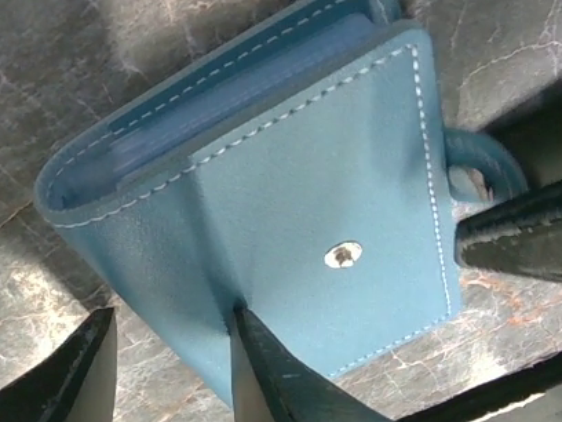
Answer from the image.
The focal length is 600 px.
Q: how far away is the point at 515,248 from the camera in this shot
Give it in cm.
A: about 11.9 cm
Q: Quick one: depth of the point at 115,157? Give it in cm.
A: about 11.2 cm
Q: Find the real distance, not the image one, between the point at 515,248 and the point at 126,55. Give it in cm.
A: about 8.0 cm
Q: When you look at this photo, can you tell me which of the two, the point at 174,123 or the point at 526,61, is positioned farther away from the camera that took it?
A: the point at 526,61
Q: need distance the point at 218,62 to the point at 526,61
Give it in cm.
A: about 8.0 cm
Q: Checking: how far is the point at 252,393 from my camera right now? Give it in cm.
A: about 9.9 cm
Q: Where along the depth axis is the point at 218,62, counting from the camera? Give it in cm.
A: about 11.2 cm
